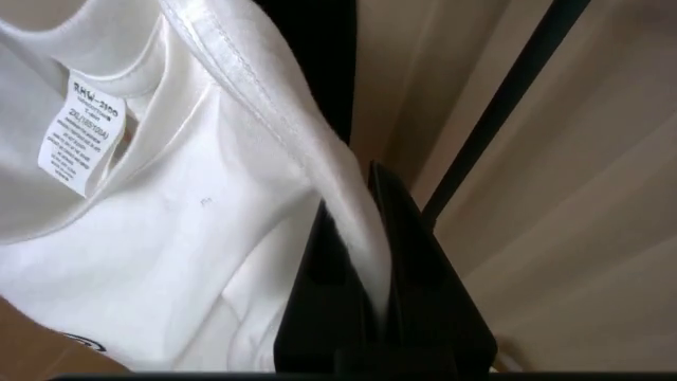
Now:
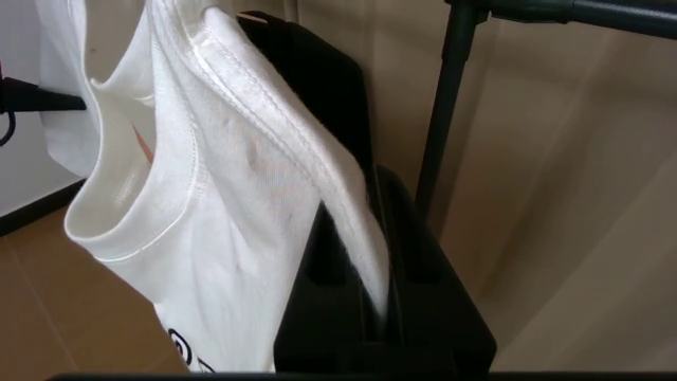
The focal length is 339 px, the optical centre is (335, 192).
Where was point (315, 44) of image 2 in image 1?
out of view
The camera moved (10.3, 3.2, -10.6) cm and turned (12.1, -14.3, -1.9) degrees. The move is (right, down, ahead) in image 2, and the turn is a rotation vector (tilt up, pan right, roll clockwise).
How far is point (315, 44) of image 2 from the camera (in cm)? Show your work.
Same point in image 1: out of view, so can't triangulate
Depth by eye: about 56.2 cm
